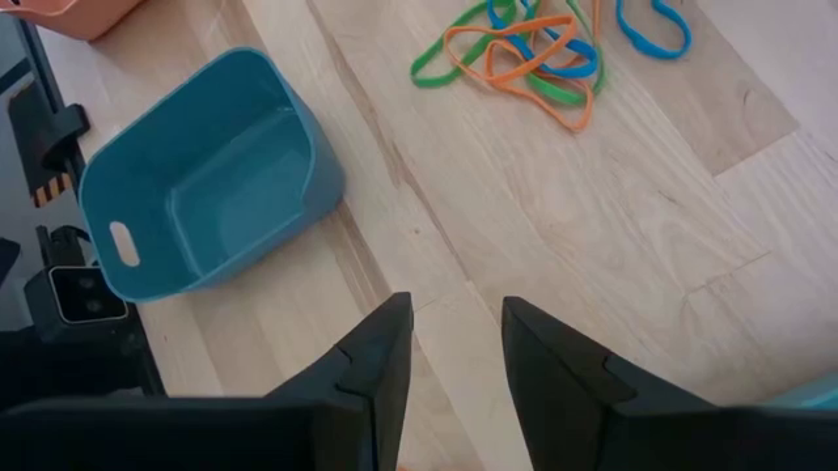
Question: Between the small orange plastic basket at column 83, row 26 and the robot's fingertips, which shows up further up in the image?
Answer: the small orange plastic basket at column 83, row 26

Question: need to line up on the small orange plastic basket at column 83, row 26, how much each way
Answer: 278 millimetres to the left, 96 millimetres up

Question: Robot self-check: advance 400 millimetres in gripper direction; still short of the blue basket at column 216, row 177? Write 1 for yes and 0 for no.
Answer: 0

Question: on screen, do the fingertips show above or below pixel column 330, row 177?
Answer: below

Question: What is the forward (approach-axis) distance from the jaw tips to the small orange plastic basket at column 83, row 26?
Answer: 274 millimetres

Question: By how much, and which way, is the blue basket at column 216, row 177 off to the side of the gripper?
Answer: 159 millimetres to the left

